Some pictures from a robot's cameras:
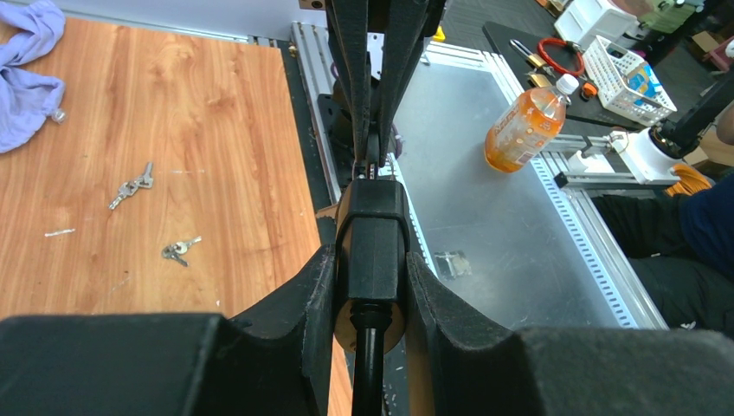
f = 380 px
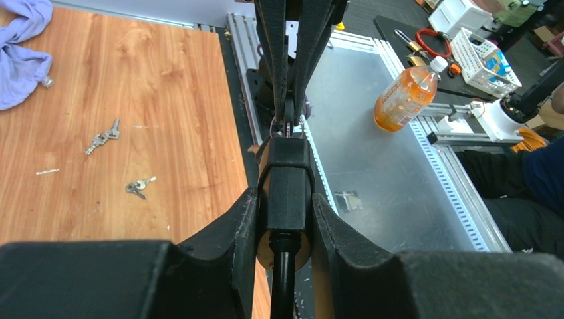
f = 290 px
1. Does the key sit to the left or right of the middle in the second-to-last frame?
Left
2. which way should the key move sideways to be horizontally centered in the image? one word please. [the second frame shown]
Right
